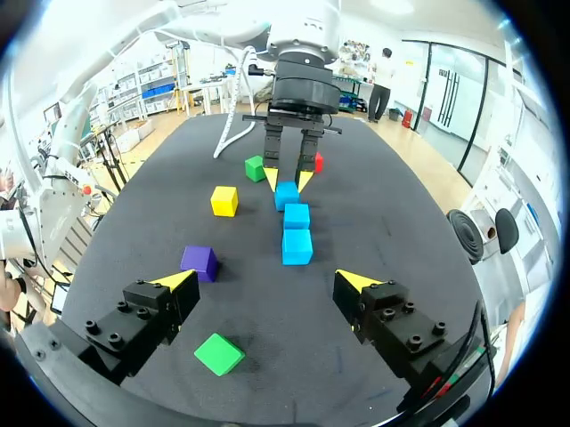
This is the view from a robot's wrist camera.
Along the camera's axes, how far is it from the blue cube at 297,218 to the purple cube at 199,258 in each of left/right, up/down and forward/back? 10.7 centimeters to the left, 4.0 centimeters down and 4.6 centimeters back
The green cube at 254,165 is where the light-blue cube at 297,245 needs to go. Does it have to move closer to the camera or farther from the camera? farther
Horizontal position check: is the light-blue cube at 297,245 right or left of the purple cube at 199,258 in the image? right
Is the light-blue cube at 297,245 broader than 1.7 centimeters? yes
